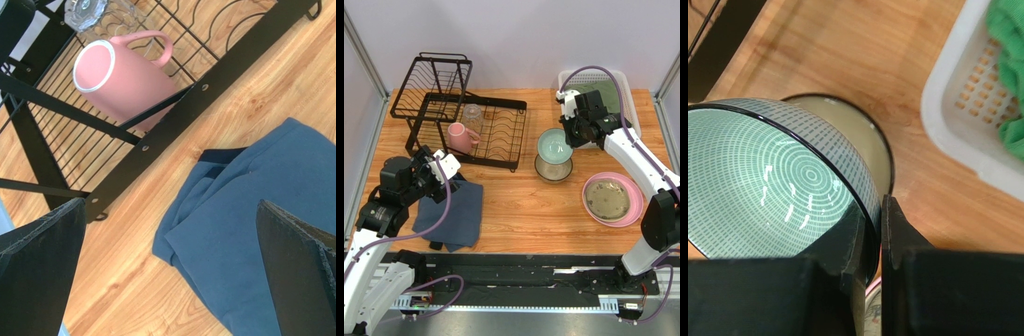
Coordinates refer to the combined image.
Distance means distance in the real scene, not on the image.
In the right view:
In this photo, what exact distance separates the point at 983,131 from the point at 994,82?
5.0 centimetres

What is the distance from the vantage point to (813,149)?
10.3 centimetres

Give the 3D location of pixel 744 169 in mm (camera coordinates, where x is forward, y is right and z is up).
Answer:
(166, -60, -1)

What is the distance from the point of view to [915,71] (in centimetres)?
29.3

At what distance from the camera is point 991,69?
28.4 cm

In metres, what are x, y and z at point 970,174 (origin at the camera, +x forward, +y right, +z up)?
(0.310, 0.121, -0.007)

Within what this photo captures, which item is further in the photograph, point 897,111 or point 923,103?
point 897,111

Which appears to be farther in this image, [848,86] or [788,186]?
[848,86]

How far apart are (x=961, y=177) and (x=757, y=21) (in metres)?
0.254

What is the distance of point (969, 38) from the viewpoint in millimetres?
190

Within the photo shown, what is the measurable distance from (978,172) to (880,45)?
162mm

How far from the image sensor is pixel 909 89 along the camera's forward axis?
297 millimetres

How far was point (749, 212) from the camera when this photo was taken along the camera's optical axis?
0.568 feet

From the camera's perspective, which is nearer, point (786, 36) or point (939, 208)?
point (786, 36)

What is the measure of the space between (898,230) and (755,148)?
9.6 cm

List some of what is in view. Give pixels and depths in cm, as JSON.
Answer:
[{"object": "bowl", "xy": [760, 182], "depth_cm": 17.2}]

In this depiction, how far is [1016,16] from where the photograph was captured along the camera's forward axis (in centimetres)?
22.2

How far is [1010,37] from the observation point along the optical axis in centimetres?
23.8
